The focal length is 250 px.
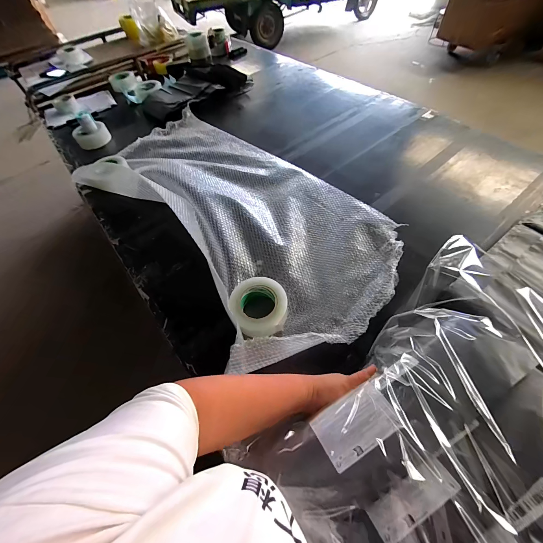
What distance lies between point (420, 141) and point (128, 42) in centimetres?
158.1

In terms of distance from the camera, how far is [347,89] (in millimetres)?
1123

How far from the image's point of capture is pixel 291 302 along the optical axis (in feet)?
1.945

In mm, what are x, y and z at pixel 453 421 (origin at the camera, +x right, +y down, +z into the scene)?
(217, 179, 303)

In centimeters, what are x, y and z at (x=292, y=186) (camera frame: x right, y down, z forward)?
(6.6, -26.2, 78.4)

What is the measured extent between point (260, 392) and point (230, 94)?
1199mm

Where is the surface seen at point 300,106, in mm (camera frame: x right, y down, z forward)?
(122, -687, 1058)

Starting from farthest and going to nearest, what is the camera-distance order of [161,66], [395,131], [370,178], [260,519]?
[161,66], [395,131], [370,178], [260,519]

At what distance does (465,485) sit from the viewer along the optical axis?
27.8 centimetres

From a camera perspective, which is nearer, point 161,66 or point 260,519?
point 260,519

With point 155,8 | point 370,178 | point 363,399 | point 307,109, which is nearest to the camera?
point 363,399

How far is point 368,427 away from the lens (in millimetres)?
320

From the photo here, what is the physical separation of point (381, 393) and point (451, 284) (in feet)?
1.189

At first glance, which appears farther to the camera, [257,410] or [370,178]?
[370,178]

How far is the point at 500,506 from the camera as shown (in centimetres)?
26.5

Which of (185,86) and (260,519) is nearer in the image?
(260,519)

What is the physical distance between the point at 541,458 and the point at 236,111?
4.261ft

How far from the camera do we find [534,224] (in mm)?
635

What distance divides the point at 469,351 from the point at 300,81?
1.255 m

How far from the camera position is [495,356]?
347 mm

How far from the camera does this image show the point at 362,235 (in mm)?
682

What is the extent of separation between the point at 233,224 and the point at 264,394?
17.09 inches

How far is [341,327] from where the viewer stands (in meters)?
0.549
